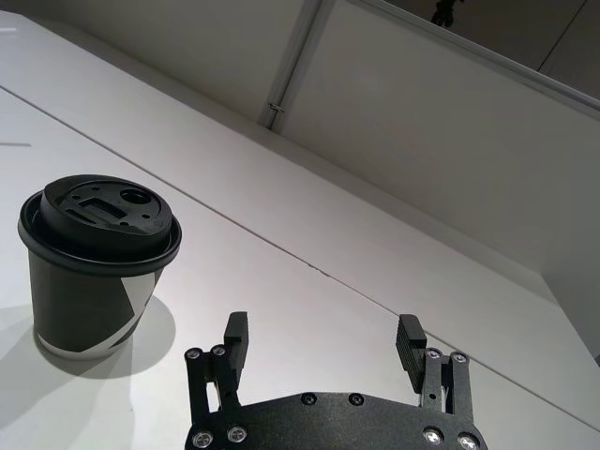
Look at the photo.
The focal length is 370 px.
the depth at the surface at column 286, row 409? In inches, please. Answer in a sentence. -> That's 4.5 in.
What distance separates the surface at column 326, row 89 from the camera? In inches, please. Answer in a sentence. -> I'd estimate 35.4 in.
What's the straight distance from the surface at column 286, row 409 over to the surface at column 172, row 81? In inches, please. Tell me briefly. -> Close to 38.1 in.
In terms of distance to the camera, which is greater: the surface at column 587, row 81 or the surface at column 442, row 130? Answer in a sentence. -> It's the surface at column 587, row 81.
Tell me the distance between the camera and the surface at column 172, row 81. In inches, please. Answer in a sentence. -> That's 36.4 in.
